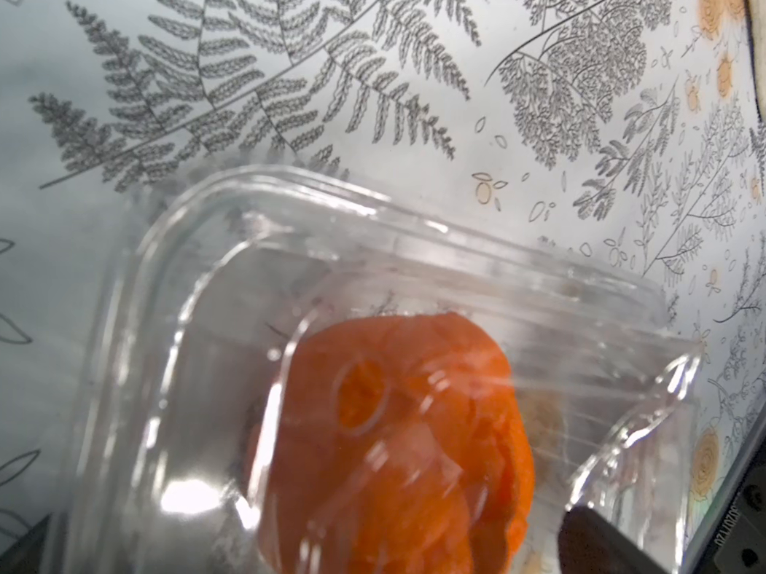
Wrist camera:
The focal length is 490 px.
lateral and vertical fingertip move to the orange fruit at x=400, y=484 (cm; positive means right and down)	1.6, -1.2
